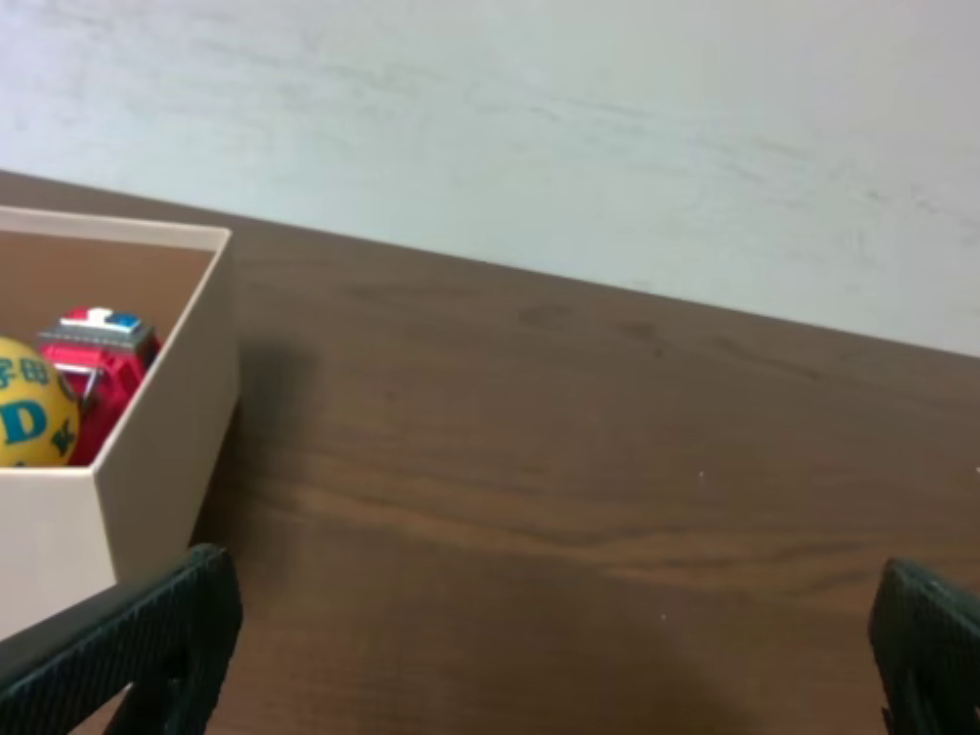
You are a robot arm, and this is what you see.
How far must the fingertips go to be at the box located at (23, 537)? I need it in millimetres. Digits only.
177
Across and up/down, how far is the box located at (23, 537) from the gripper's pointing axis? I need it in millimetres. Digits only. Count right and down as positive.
-150, 52
